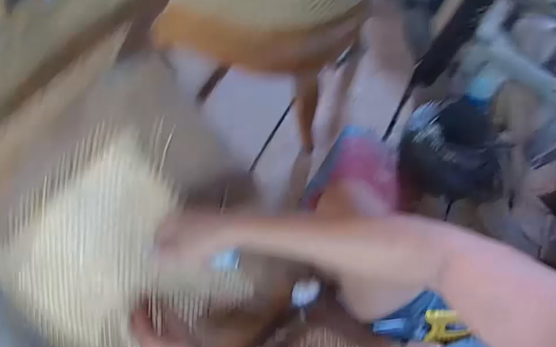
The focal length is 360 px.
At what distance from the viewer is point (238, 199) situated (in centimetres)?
54.2

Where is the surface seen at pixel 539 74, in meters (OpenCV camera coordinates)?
(0.828, -0.327, 0.880)

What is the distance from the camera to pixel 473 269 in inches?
9.91

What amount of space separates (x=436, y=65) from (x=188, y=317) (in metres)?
1.015

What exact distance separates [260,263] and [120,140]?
303mm

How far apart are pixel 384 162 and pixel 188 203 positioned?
0.720 meters

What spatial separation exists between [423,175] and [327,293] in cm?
54.0

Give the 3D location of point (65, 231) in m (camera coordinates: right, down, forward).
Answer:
(-0.308, 0.080, 0.439)

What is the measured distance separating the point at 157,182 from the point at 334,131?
28.56 inches

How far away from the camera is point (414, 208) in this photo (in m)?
1.046

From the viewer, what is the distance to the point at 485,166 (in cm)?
87.7

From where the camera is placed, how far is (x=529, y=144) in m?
0.957

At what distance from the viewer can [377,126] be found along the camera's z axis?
3.817ft

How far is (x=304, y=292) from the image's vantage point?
2.003ft

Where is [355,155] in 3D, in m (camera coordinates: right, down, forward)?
(0.232, -0.054, 1.058)

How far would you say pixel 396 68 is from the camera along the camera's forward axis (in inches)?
54.98

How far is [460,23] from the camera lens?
0.869 m
